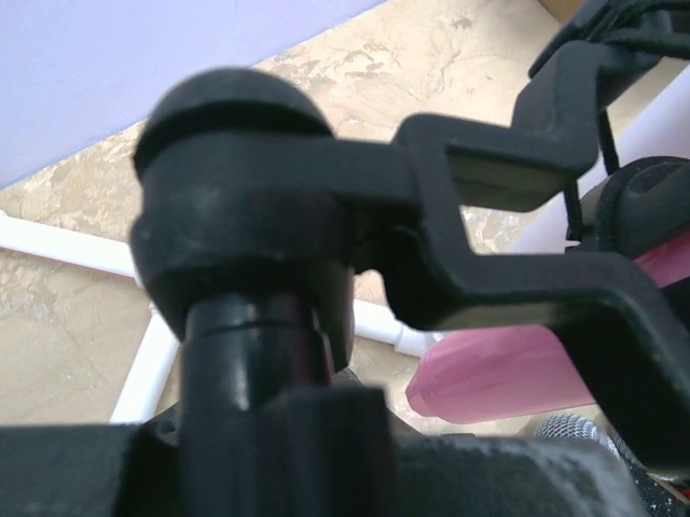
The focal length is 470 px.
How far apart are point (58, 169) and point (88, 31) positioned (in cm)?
12.0

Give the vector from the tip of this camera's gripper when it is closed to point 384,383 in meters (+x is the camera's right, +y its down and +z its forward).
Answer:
(0.043, 0.066, 0.193)

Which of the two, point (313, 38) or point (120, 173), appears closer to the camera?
point (120, 173)

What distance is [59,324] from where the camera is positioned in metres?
0.331

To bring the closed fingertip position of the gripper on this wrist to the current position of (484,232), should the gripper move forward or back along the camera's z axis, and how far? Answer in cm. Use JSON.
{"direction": "forward", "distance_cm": 25.5}

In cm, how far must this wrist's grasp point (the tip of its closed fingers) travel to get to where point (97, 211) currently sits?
29.8

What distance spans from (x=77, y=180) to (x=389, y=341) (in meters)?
0.290

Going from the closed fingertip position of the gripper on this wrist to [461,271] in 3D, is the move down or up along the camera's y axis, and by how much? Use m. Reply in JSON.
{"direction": "up", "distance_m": 0.023}

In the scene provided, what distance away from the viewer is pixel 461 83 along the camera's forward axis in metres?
0.467

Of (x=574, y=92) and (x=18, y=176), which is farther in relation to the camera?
(x=18, y=176)

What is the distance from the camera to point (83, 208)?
0.370 metres

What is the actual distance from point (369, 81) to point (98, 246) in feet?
0.950

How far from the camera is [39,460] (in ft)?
0.099

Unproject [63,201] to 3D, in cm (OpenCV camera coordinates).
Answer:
(-23.3, -4.7, 37.0)

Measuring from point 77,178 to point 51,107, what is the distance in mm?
59

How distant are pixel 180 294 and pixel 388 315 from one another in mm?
295

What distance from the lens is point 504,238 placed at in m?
0.401

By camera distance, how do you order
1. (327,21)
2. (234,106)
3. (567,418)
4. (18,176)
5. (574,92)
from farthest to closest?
(327,21) → (18,176) → (567,418) → (574,92) → (234,106)

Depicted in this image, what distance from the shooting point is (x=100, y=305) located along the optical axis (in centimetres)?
33.9

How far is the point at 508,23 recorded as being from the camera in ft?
1.669

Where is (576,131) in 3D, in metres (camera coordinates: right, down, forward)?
(0.036, -0.020, 0.075)

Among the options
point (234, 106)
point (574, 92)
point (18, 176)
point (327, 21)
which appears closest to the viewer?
point (234, 106)

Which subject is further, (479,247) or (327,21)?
(327,21)

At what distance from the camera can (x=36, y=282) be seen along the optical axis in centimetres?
34.0

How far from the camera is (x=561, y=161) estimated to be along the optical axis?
72mm

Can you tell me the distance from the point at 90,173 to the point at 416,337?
301mm

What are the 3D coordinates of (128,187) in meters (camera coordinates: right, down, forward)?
(-0.182, -0.059, 0.381)
